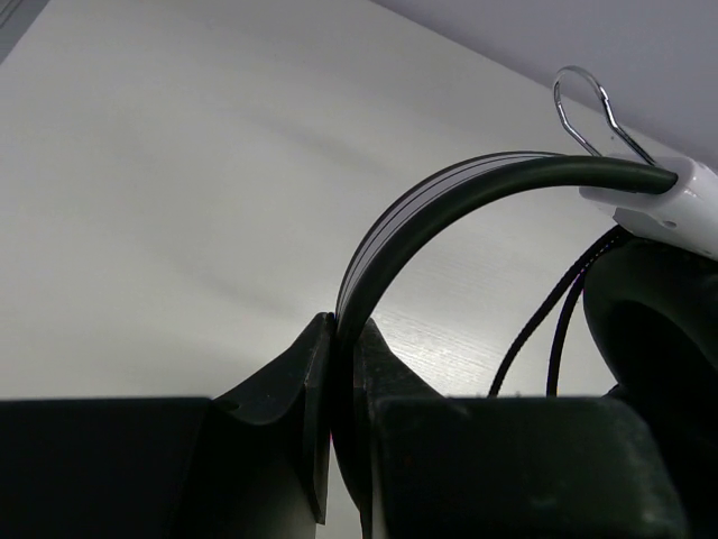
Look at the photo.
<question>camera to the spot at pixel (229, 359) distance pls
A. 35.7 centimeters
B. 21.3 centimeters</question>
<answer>A</answer>
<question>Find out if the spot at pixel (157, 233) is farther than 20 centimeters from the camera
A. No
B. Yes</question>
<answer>B</answer>
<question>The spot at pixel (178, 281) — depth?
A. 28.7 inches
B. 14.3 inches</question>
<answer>B</answer>
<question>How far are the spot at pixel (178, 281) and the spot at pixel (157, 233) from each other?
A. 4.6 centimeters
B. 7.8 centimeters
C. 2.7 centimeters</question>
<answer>A</answer>
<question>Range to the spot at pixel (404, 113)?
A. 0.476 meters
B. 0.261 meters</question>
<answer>A</answer>
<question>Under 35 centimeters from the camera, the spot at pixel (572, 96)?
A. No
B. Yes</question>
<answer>A</answer>
